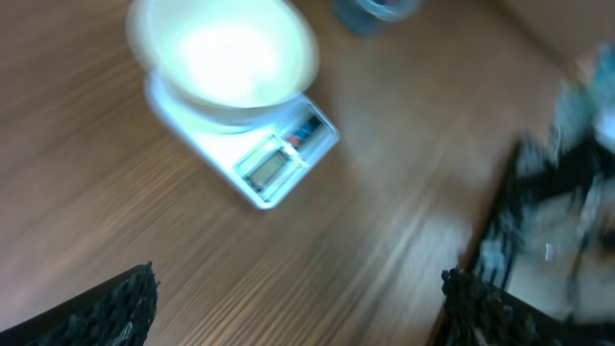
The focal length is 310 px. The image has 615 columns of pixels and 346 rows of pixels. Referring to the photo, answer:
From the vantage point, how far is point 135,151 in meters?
0.328

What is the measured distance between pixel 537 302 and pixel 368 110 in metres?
0.358

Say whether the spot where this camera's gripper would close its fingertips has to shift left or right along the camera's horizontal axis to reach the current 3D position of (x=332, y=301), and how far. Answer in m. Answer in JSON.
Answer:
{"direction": "right", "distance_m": 0.028}

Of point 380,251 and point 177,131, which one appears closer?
point 177,131

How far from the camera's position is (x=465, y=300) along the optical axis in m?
0.089

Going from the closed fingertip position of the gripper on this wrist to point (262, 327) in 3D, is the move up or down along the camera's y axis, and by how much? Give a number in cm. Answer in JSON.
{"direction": "down", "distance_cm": 12.0}

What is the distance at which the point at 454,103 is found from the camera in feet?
1.807

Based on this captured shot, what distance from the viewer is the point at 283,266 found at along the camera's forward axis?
34.1 cm

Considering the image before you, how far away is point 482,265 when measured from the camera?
431 mm

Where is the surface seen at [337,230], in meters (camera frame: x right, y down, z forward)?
(0.036, 0.068, 0.381)

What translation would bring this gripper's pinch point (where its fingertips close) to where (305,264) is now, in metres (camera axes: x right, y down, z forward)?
(-0.003, 0.068, 0.256)

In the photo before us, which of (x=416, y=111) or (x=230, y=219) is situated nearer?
(x=230, y=219)

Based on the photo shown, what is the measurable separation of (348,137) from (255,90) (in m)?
0.146

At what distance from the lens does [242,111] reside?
28.9cm

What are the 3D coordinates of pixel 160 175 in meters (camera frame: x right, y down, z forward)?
(-0.156, 0.002, 0.328)

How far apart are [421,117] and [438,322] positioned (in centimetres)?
30.2

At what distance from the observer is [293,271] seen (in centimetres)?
34.3

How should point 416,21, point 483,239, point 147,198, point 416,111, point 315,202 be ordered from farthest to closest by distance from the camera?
point 416,21, point 416,111, point 483,239, point 315,202, point 147,198

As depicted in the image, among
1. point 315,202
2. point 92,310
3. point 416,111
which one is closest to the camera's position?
point 92,310

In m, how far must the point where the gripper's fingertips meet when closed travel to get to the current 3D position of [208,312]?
0.246

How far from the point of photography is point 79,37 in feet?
1.146

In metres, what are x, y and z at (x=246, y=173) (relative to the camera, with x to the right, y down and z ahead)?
(-0.068, 0.000, 0.342)

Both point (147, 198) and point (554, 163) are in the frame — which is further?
point (554, 163)

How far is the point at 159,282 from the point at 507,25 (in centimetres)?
87.9

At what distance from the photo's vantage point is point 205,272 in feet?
1.019

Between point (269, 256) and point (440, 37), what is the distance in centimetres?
54.2

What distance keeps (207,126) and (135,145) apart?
78mm
